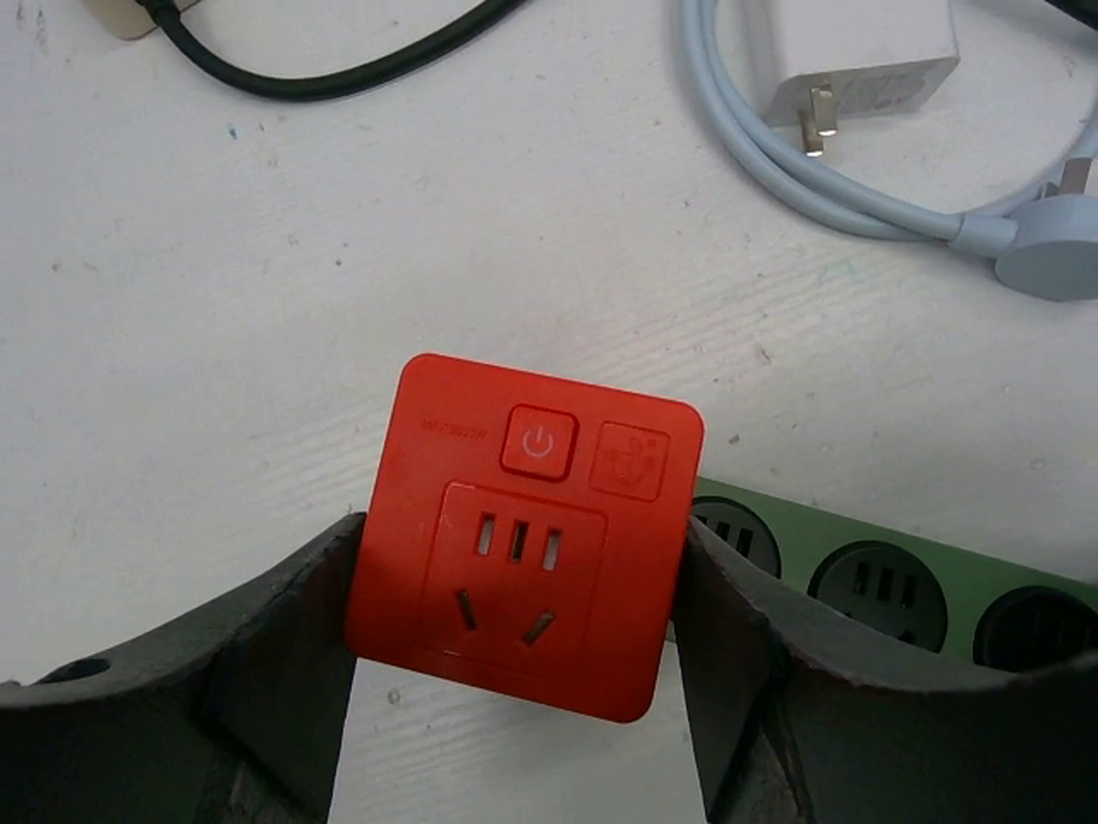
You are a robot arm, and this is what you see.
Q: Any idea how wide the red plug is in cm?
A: Around 5.6 cm
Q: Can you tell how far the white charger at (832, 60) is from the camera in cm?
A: Around 19.8 cm
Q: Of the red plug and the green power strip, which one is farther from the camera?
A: The green power strip
